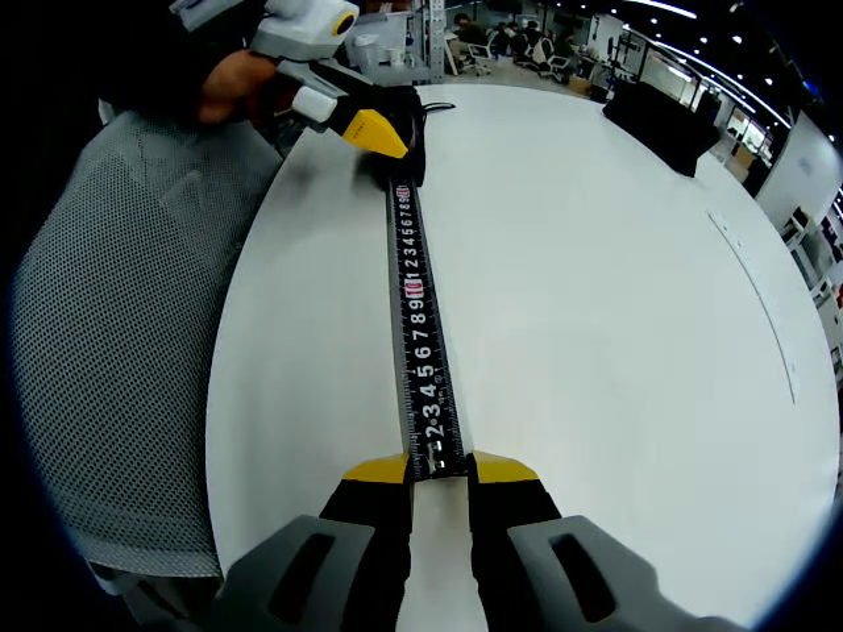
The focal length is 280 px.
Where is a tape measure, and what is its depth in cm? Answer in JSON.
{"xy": [426, 391], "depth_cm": 12.6}
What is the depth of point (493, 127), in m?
0.296
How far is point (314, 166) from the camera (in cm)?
26.0
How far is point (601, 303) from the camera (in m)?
0.164
